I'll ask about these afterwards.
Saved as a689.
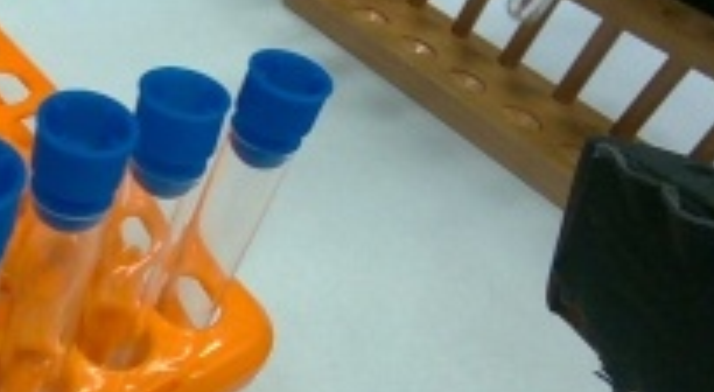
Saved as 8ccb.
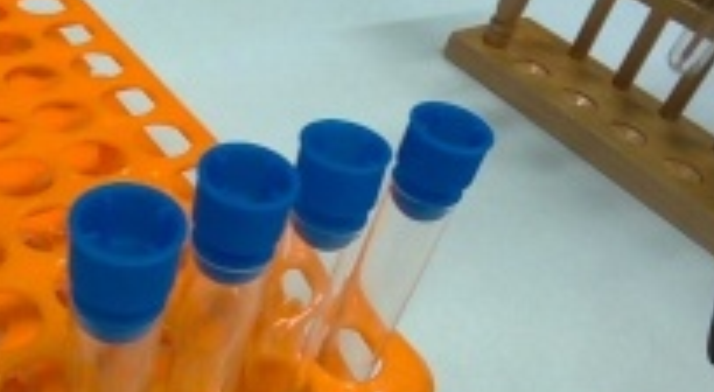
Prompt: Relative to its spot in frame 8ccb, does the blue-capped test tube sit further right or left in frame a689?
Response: left

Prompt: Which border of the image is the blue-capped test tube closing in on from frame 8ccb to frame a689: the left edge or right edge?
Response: left edge

